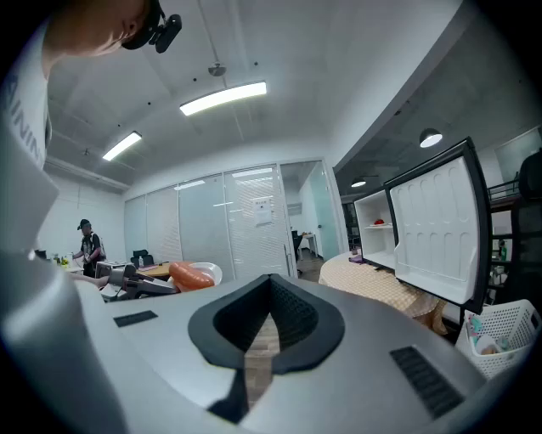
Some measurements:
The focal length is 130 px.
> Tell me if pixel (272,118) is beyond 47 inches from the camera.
Yes.
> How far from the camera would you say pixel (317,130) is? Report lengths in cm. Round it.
213
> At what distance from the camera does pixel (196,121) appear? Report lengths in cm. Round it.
203
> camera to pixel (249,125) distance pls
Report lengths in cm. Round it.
219
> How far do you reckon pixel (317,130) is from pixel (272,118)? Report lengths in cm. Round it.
92
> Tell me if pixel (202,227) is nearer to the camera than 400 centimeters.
Yes.
